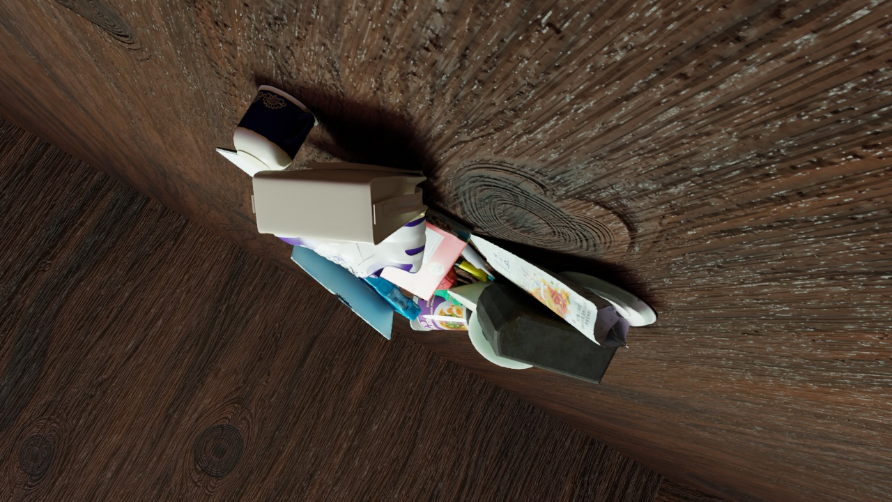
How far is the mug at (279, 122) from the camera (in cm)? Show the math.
Endpoints: (292, 96), (255, 159)
Real span ≈ 9.4 cm
Span in the image = √((292 - 255)² + (159 - 96)²) = 73 px
Focal length ≈ 640 px
Depth = focal length · real span / span in the image = 640 · 9.4 / 73 = 82.4 cm
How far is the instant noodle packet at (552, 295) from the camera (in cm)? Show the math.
Endpoints: (473, 235), (624, 345)
Real span ≈ 27.3 cm
Span in the image = √((624 - 473)² + (345 - 235)²) = 187 px
Depth = focal length · real span / span in the image = 640 · 27.3 / 187 = 93.4 cm
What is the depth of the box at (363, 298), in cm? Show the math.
Endpoints: (294, 246), (392, 323)
Real span ≈ 21.5 cm
Span in the image = √((392 - 294)² + (323 - 246)²) = 125 px
Depth = focal length · real span / span in the image = 640 · 21.5 / 125 = 110.1 cm
